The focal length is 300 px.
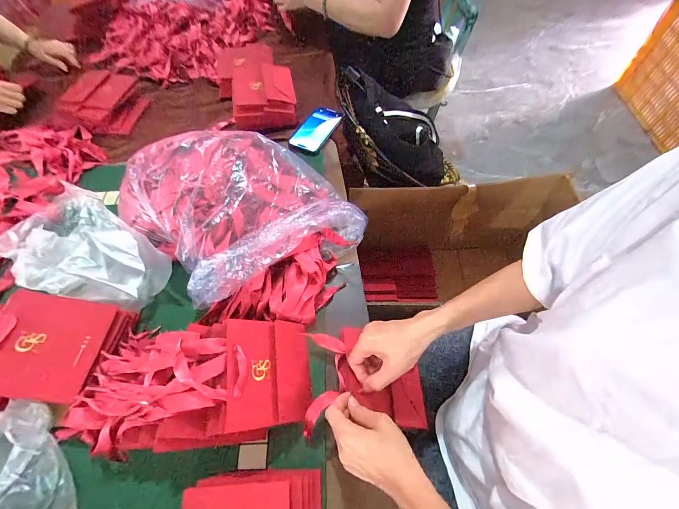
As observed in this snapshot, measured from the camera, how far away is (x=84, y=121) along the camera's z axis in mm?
771

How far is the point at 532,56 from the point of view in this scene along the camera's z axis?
162.0 centimetres

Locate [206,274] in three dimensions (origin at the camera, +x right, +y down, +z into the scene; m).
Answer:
(-0.198, 0.030, 0.446)

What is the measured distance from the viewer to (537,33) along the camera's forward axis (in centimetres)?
169.9

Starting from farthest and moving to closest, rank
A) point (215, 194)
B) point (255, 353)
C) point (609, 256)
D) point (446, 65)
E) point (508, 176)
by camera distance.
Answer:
point (508, 176) > point (446, 65) > point (215, 194) > point (255, 353) > point (609, 256)

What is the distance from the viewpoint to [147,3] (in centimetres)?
91.1

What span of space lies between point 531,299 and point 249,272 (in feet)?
1.34

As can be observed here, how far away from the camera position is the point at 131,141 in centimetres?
75.1

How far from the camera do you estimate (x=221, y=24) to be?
922 mm

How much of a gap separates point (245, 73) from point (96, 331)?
68.9cm

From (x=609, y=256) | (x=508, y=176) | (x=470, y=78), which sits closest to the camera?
(x=609, y=256)

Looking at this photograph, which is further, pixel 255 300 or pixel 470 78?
pixel 470 78

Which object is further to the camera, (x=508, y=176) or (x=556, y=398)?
(x=508, y=176)

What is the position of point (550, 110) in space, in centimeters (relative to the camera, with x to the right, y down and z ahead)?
(98.3, -66.9, 139.7)

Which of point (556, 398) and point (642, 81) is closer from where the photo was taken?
point (556, 398)

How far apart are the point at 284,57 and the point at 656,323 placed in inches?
41.86

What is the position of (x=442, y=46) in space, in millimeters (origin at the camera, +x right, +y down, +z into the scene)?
(341, -692, 995)

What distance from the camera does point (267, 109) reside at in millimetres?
680

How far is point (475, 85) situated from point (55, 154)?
1.70 meters

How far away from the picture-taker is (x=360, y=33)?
2.878ft

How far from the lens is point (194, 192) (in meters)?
0.46

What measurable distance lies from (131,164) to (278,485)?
0.54m

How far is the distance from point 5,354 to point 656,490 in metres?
0.69
